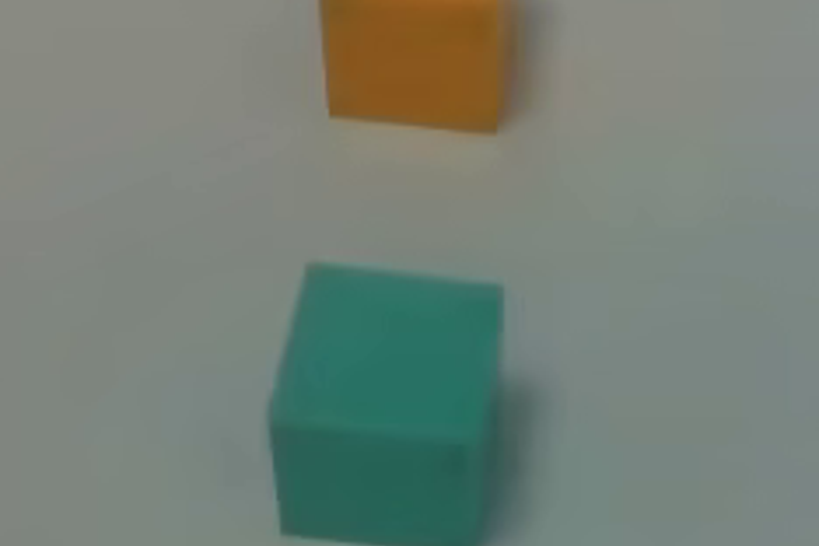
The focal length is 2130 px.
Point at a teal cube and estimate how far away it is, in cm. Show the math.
Pixel: (383, 397)
Endpoints: (370, 544), (403, 273)
Span in the image = sqrt((403 - 370)**2 + (544 - 273)**2) = 273 px
Physical span ~ 5.4 cm
Depth = focal length * physical span / span in the image = 2130 * 5.4 / 273 = 42.1 cm
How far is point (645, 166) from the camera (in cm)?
50.6
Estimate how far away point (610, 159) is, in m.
0.507
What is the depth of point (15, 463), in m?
0.439
